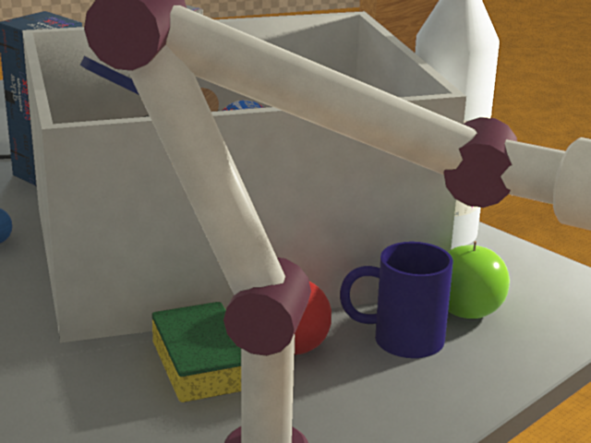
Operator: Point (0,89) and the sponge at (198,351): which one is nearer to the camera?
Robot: The sponge at (198,351).
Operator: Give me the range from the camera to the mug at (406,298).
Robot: About 1001 mm.
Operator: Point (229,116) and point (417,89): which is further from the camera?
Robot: Point (417,89).
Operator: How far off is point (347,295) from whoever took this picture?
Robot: About 1034 mm.
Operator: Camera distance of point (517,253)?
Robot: About 1224 mm.
